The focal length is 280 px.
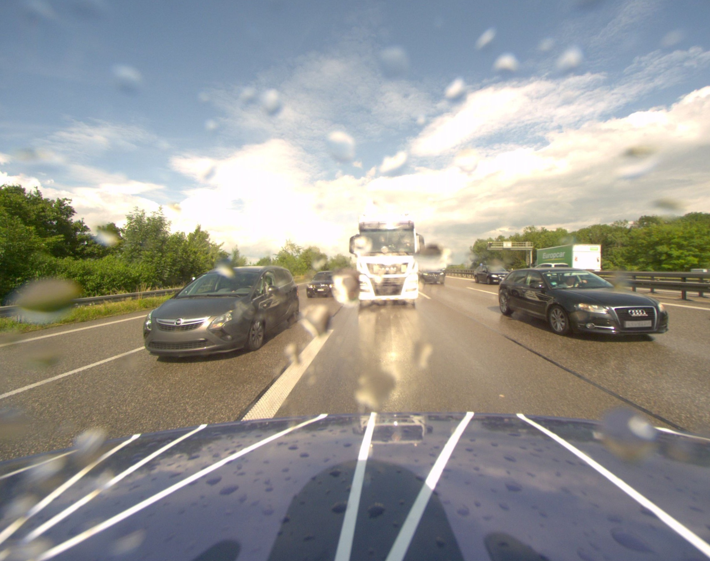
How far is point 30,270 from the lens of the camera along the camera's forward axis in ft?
40.8

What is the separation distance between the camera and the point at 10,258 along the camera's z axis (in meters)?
11.7

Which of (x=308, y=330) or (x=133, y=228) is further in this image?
(x=133, y=228)

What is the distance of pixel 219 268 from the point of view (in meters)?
26.7

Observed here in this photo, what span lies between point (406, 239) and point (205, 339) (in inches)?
389

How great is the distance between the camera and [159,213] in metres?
20.3

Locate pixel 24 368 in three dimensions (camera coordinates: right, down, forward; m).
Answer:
(-6.14, 1.63, 5.87)

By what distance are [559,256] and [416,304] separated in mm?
24217

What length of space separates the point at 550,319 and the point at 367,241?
7590 millimetres

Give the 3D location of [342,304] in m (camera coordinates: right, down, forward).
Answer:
(-0.50, 1.07, 13.10)

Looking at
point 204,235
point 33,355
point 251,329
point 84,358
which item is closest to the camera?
point 251,329

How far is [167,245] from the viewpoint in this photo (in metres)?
19.5

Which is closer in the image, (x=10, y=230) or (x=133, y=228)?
(x=10, y=230)

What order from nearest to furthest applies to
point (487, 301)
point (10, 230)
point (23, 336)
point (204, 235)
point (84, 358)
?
1. point (84, 358)
2. point (23, 336)
3. point (487, 301)
4. point (10, 230)
5. point (204, 235)

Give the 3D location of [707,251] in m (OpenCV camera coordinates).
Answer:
(49.97, -4.03, 36.50)

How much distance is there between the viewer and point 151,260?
18459 millimetres

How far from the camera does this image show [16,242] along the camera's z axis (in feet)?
45.4

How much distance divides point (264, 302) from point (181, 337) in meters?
1.80

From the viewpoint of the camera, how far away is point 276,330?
6929 millimetres

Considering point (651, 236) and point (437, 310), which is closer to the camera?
point (437, 310)

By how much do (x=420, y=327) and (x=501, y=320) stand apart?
2505 millimetres

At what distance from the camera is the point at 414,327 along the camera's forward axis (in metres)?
7.55

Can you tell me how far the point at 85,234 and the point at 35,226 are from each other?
4417mm
